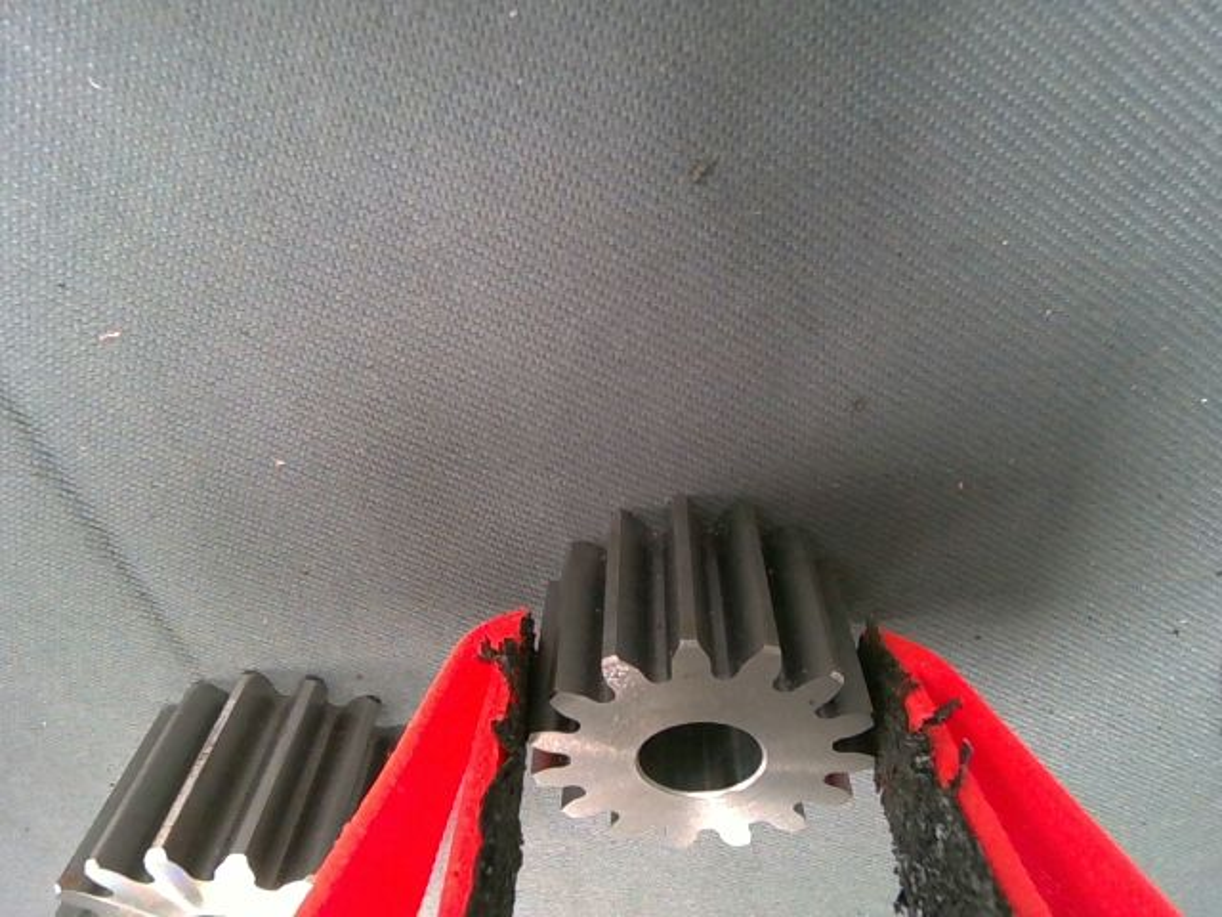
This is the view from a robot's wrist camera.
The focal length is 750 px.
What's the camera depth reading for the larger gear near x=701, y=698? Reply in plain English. Around 7.8 cm.
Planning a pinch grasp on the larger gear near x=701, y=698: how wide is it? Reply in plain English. My estimate is 3.8 cm.
